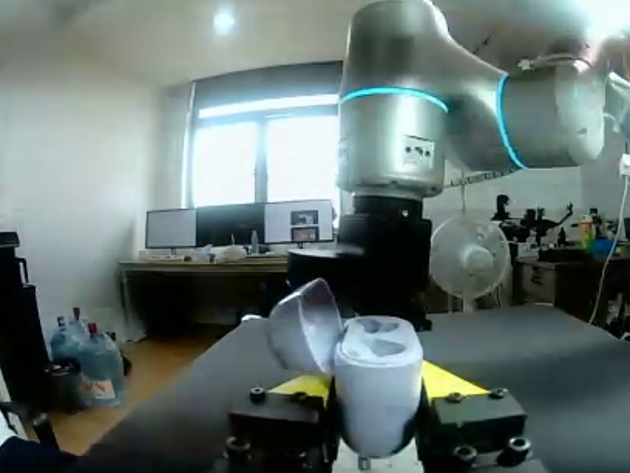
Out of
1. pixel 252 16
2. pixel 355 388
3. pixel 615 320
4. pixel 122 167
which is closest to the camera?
pixel 355 388

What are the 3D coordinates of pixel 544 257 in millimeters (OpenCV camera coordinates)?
(1167, 107, 1368)

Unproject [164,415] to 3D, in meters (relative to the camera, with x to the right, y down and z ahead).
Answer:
(-0.178, 0.194, 0.297)

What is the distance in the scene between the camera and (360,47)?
9.65 inches

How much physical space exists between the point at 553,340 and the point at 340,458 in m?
0.393

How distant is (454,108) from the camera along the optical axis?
241mm

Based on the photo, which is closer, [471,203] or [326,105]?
[471,203]

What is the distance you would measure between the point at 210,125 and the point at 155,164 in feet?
2.341

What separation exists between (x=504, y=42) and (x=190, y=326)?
4083mm

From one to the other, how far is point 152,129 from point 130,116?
35.8 cm

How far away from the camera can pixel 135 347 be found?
2425mm

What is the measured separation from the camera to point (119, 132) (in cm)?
249.2

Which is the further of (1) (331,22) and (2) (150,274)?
(2) (150,274)

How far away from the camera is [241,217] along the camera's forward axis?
271.5 cm

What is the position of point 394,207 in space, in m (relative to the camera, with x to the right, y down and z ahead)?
(0.061, -0.022, 0.247)

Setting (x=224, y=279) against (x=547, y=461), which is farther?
(x=224, y=279)

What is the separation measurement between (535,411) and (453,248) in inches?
37.81

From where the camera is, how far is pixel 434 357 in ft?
1.374

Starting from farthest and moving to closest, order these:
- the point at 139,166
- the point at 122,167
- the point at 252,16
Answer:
the point at 139,166
the point at 122,167
the point at 252,16

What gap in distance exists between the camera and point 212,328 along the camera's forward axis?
3013 millimetres

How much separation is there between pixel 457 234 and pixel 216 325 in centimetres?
261.3

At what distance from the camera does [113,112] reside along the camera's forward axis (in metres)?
2.367

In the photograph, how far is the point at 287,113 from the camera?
307.1 centimetres
